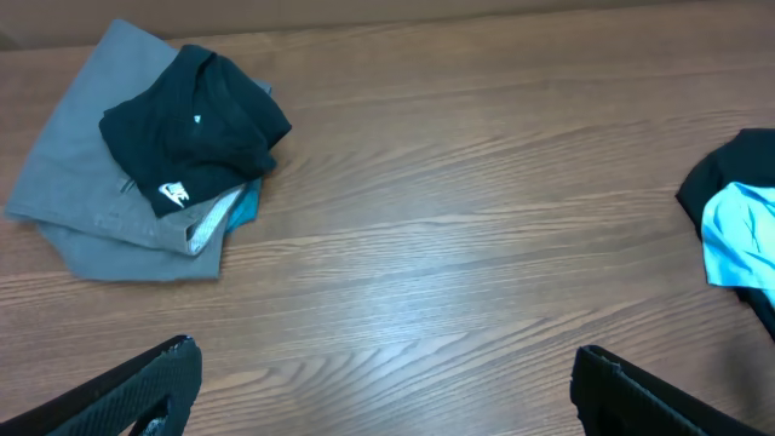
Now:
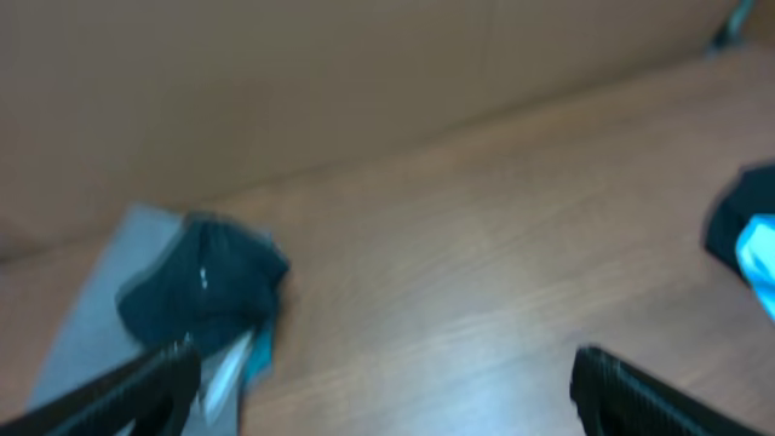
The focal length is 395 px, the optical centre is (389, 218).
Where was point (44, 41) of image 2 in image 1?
out of view
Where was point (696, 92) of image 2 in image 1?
[737, 39]
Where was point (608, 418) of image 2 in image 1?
on the gripper
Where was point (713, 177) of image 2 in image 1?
[714, 134]
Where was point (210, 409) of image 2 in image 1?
[195, 249]
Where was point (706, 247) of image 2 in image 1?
[678, 198]
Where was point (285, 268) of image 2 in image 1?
[286, 129]
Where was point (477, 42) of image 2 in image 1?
out of view
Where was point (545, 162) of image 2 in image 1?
[563, 79]
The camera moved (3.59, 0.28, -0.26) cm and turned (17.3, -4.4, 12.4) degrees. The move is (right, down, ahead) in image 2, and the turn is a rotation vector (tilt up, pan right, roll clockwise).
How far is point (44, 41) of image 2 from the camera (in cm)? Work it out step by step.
Same point in image 1: out of view, so can't triangulate
Depth ≈ 45.0 cm
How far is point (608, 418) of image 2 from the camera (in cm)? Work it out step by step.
Same point in image 1: it moves with the camera, so can't triangulate
Depth ≈ 8.2 cm
